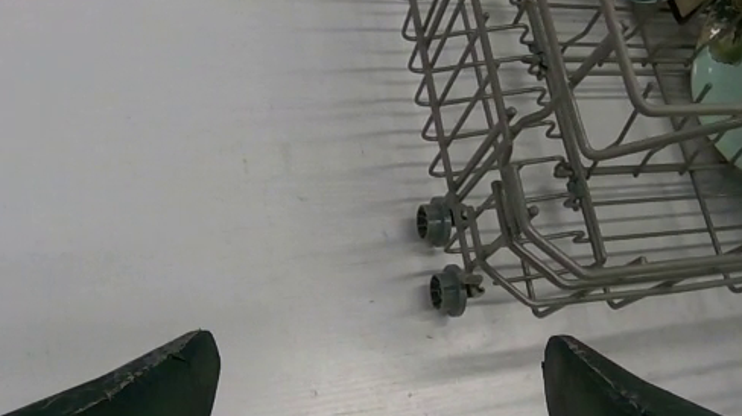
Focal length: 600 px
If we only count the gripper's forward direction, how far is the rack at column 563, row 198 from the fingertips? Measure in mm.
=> approx. 264 millimeters
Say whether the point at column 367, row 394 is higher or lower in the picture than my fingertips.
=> lower
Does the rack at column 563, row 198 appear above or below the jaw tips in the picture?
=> above
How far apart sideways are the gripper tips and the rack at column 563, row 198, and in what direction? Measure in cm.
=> right: 13.1 centimeters
